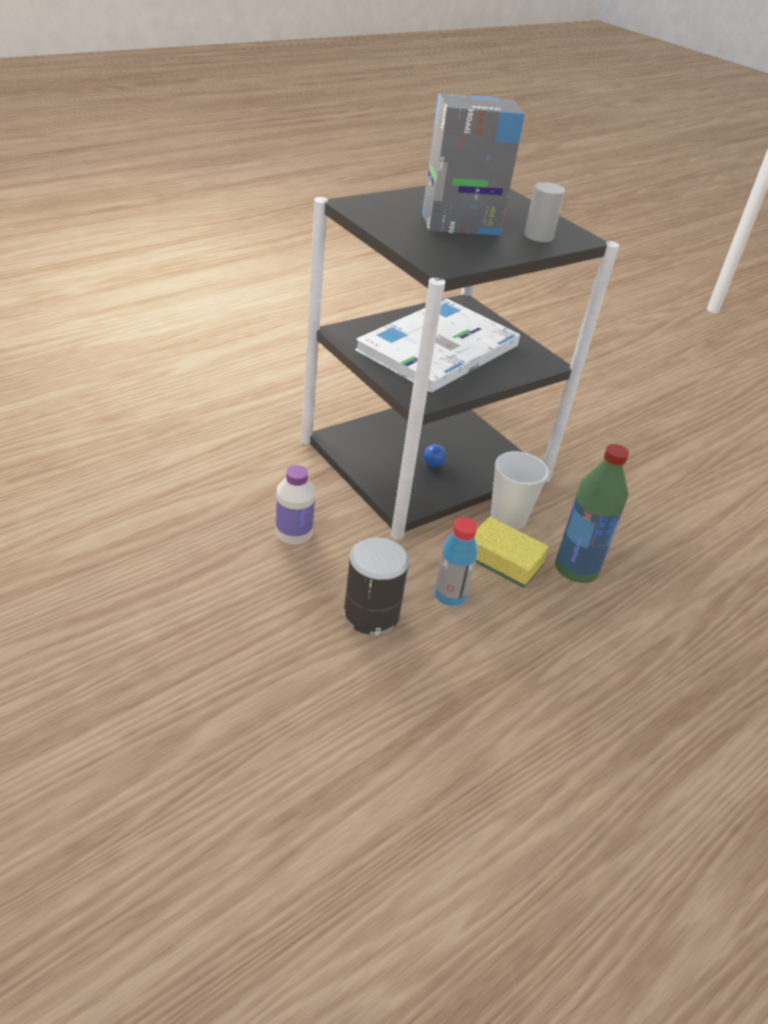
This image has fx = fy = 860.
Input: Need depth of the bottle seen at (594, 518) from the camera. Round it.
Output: Approximately 1.2 m.
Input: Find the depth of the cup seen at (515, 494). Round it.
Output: The camera is 1.2 m from the cup seen at (515, 494).
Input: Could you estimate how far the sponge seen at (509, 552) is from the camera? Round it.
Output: The depth is 1.2 m.
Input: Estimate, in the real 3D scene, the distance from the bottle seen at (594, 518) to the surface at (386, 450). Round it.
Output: About 0.4 m.
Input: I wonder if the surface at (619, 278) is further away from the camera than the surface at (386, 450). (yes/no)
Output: Yes
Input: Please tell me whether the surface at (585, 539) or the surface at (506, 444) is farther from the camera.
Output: The surface at (506, 444) is the farther one.
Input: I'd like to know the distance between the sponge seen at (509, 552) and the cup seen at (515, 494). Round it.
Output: The distance is about 0.1 m.
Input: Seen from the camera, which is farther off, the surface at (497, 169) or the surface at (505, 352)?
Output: My answer is the surface at (505, 352).
